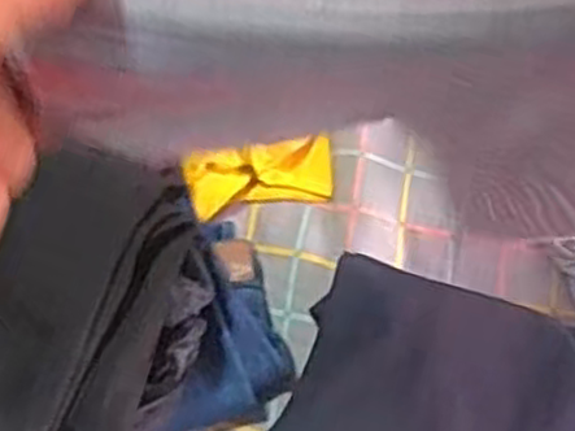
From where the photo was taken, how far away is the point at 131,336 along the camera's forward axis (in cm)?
68.6

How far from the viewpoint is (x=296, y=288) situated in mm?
811

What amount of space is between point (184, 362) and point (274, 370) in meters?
0.09

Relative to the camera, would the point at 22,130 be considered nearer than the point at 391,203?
Yes

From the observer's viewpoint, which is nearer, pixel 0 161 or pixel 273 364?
pixel 0 161

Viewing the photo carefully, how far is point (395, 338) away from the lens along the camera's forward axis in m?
0.73

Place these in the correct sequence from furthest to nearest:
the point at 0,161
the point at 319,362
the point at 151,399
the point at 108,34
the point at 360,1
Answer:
1. the point at 319,362
2. the point at 151,399
3. the point at 0,161
4. the point at 108,34
5. the point at 360,1

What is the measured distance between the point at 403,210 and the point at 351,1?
2.136 ft

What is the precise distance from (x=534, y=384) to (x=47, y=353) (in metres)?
0.38

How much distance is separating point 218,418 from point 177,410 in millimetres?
33

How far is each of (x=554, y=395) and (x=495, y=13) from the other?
594 millimetres

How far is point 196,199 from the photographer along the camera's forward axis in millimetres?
818

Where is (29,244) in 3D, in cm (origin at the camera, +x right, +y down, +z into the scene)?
(-18.7, 2.2, 69.6)

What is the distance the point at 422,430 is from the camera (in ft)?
2.35

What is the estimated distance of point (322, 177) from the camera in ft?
2.79

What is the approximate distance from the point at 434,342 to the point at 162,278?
220 mm

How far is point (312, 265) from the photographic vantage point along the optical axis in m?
0.81

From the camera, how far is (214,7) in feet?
0.62

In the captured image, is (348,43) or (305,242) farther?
(305,242)

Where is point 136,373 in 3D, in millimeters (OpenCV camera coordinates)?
(-108, 115, 682)

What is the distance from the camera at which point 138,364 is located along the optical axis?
68.2 centimetres

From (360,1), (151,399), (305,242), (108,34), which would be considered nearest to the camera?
(360,1)

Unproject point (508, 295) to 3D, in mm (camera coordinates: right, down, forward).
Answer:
(201, 73, 811)
